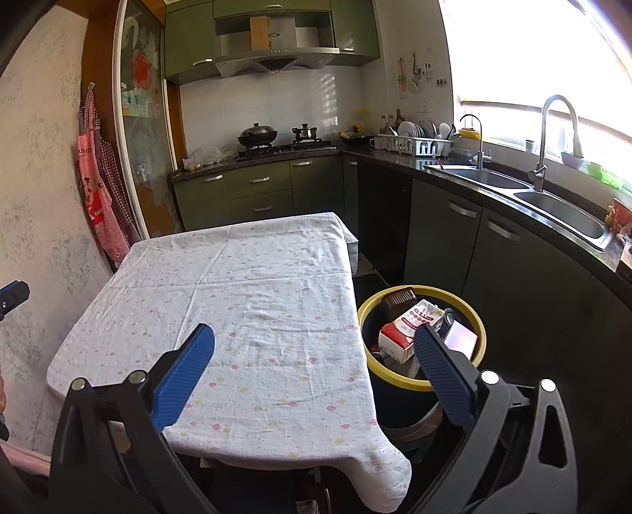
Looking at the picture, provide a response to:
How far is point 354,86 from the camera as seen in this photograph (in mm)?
1871

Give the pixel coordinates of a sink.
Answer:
[561,210]

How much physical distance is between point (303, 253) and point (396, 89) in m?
1.841

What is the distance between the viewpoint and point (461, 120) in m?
1.114

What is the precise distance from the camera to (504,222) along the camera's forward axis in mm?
521

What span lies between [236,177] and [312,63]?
121.1 centimetres

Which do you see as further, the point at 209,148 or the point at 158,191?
the point at 209,148

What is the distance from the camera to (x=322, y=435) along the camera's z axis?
0.645 ft

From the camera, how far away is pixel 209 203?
1.630 metres

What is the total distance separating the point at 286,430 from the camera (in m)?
0.203

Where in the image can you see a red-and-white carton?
(411, 328)

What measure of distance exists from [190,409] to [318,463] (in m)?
0.158

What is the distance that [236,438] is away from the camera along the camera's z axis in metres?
0.192

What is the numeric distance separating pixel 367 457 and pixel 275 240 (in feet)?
1.622

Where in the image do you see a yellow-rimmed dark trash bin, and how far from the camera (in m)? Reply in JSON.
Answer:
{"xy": [474, 320], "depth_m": 0.353}

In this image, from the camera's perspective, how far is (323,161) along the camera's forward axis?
5.480ft

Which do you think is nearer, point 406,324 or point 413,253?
point 406,324

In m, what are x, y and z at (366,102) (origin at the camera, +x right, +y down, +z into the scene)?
(0.498, -1.469, 1.899)

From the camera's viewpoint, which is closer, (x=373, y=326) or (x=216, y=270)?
(x=373, y=326)

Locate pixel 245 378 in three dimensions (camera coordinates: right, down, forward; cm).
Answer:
(-8.3, 14.5, 26.3)
